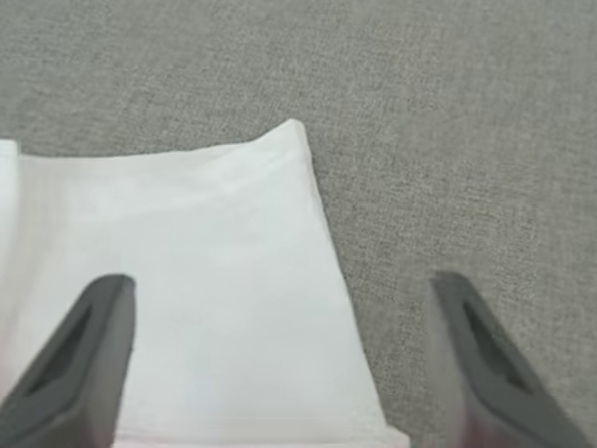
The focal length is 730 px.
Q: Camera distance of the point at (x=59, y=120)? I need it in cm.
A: Close to 25.6 cm.
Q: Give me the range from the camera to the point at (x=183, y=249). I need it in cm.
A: 22.3 cm, roughly.
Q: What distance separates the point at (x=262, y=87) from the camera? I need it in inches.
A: The camera is 10.3 in from the point at (x=262, y=87).
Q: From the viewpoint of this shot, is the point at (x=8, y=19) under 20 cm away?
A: nope
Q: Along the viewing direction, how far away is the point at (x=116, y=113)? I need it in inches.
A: I'd estimate 10.1 in.
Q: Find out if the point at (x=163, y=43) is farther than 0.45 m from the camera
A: nope
